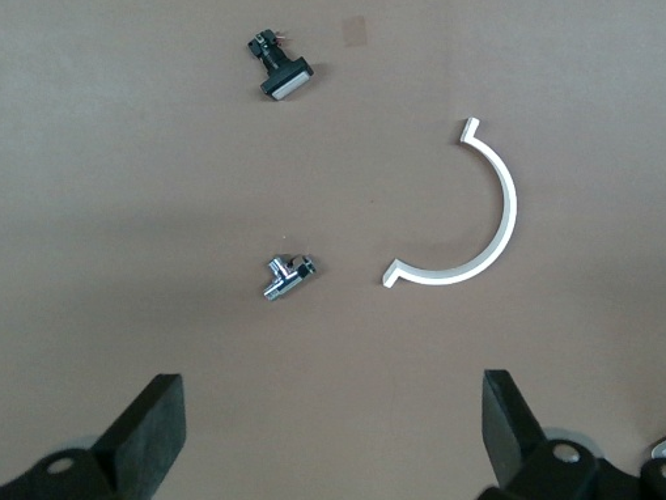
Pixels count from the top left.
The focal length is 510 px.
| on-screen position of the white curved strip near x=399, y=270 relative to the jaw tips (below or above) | above |
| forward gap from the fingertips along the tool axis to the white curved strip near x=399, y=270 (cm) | 35.8 |
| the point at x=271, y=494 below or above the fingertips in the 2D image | below |
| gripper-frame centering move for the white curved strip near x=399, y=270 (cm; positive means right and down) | (4.3, 5.1) |
